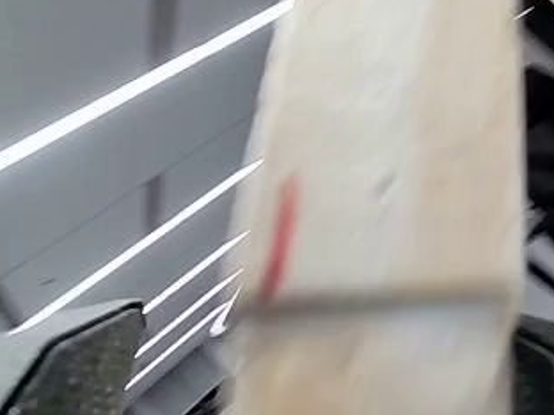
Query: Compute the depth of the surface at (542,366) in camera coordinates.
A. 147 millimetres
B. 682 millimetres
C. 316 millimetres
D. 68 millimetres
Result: D
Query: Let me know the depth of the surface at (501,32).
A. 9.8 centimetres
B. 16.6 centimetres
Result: A
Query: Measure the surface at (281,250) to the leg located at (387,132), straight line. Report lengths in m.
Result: 0.027 metres
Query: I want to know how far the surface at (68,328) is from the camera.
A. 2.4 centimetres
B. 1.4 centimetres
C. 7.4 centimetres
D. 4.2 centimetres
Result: C
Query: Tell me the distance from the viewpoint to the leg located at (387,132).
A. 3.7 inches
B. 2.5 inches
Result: A
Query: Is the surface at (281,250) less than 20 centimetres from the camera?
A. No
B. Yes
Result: B
